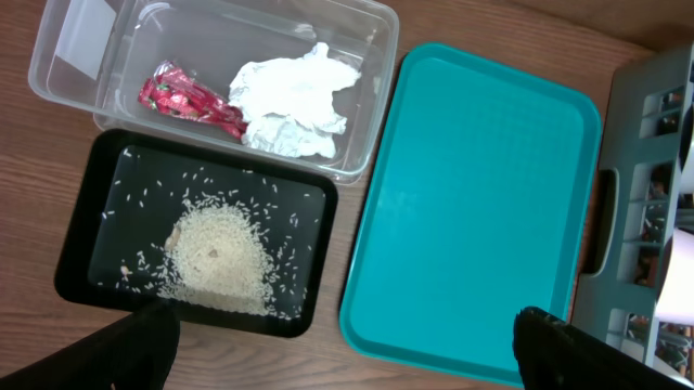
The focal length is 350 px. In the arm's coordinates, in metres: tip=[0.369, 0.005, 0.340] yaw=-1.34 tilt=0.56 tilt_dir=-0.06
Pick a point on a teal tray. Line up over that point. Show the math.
Teal tray: at (466, 249)
Where the gripper would land: (296, 245)
Offset right in the image ≈ 0.226 m
Offset up in the image ≈ -0.006 m
Image right, in the arm's axes = (cos(yaw), sin(yaw)) = (cos(-1.34), sin(-1.34)) = (0.229, -0.973)
Image up, in the arm's axes = (-sin(yaw), cos(yaw)) = (0.973, 0.229)
Move = offset right * image right + offset up * image up = 0.226 * (0.229, -0.973) + (-0.006) * (0.973, 0.229) = (0.046, -0.221) m
Goal = tip + move = (0.369, 0.005) + (0.046, -0.221) = (0.415, -0.216) m
Distance to move = sqrt(0.046^2 + (-0.221)^2) = 0.226 m
Lined up before the move (within 0.02 m)? 0.226 >= 0.02, so no
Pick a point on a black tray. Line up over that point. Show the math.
Black tray: at (106, 237)
Where the gripper would land: (296, 245)
Offset right in the image ≈ -0.216 m
Offset up in the image ≈ 0.008 m
Image right, in the arm's axes = (cos(yaw), sin(yaw)) = (cos(-1.34), sin(-1.34)) = (0.229, -0.973)
Image up, in the arm's axes = (-sin(yaw), cos(yaw)) = (0.973, 0.229)
Move = offset right * image right + offset up * image up = -0.216 * (0.229, -0.973) + 0.008 * (0.973, 0.229) = (-0.042, 0.212) m
Goal = tip + move = (0.369, 0.005) + (-0.042, 0.212) = (0.327, 0.217) m
Distance to move = sqrt((-0.042)^2 + 0.212^2) = 0.216 m
Lined up before the move (within 0.02 m)? 0.216 >= 0.02, so no
